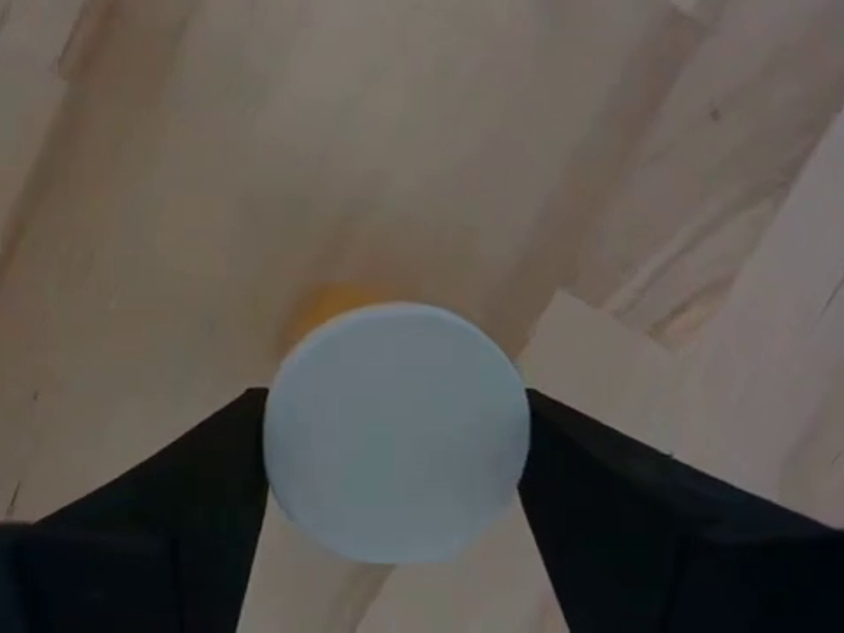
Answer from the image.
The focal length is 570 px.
> how wide the cap near <396, 431> is? [inches] Format: JSON
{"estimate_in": 1.7}
> Give me the range from the camera to the cap near <396, 431>. [inches] Format: JSON
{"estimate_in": 3.6}
